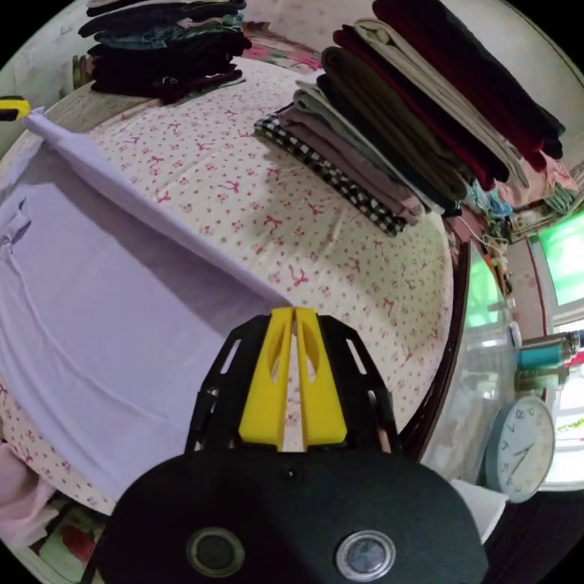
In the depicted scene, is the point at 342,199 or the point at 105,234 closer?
the point at 105,234

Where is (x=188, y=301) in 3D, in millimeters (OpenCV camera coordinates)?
(-155, 12, 293)

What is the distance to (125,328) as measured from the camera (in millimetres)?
247

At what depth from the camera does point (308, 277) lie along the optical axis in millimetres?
381

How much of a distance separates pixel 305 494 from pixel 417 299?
544 mm

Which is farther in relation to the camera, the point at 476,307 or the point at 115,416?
the point at 476,307

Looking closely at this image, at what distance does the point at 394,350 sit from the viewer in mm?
404

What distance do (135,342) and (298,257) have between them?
303mm

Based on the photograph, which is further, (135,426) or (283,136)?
(283,136)

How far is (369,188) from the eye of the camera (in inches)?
17.75

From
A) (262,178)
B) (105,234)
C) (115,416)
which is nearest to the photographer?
(115,416)

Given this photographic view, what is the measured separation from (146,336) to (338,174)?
511 mm

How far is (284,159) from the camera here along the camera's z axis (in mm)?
461

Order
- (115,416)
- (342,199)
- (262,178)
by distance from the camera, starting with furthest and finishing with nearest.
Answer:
1. (342,199)
2. (262,178)
3. (115,416)

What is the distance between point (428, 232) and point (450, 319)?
287 millimetres

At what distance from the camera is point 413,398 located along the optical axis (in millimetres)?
387

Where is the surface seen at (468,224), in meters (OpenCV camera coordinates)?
(1.095, -0.445, 1.011)

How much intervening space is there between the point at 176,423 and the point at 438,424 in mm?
535

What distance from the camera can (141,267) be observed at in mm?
281

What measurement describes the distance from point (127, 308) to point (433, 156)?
0.612 meters

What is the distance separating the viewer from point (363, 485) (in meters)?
0.037

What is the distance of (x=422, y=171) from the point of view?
0.356 meters

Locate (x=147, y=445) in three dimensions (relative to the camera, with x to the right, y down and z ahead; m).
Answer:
(-0.206, 0.212, 0.205)
